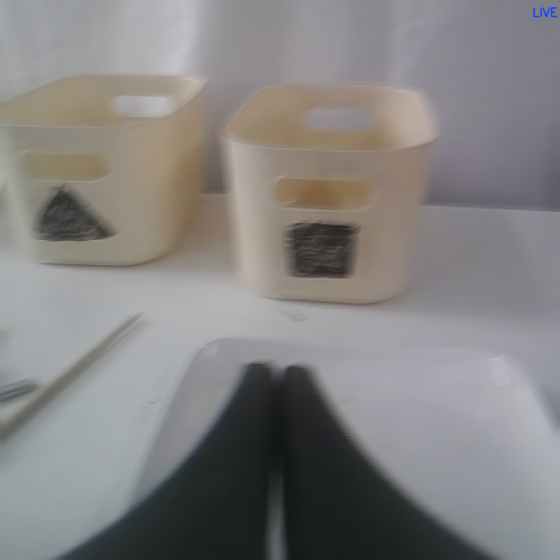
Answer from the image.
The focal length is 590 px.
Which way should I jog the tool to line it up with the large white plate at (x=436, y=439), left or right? Right
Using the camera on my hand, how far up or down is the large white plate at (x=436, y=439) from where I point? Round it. Down 17 cm
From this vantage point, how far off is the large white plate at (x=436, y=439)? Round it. Approximately 38 cm
